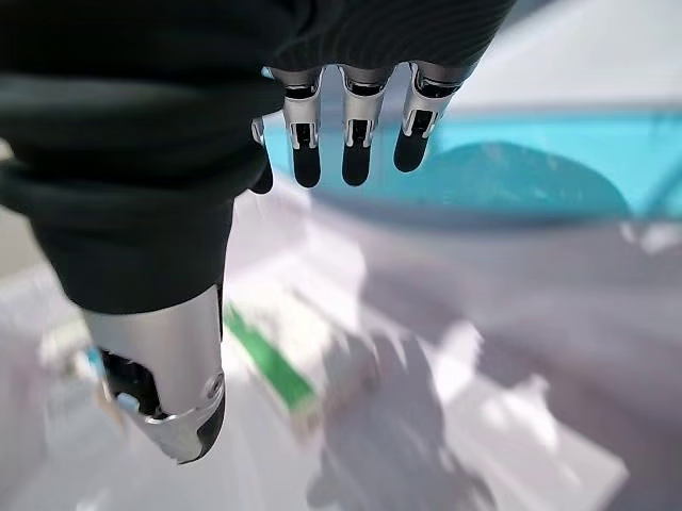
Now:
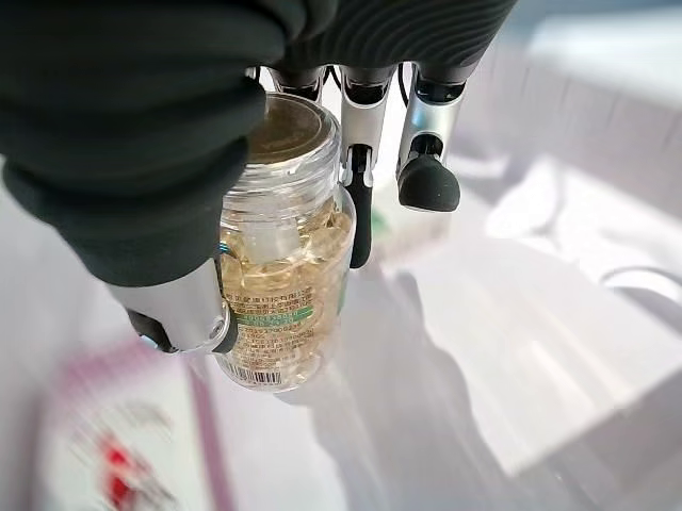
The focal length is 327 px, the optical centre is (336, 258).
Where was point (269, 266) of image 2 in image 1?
out of view
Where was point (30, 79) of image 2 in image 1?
on the gripper
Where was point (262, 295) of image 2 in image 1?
out of view
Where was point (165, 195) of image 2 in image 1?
on the gripper
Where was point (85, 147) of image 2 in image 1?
on the gripper
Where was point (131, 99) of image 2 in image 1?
on the gripper
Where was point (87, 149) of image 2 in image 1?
on the gripper
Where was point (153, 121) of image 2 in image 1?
on the gripper
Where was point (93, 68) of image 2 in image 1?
on the gripper
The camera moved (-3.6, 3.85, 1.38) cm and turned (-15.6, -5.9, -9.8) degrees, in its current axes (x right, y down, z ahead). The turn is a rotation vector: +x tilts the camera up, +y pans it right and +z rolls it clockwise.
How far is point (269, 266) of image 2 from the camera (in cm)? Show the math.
In image 1: out of view, so can't triangulate
Depth by eye ≈ 9.6 cm
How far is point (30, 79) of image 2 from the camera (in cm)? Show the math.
In image 1: it moves with the camera, so can't triangulate
Depth by eye ≈ 3.2 cm
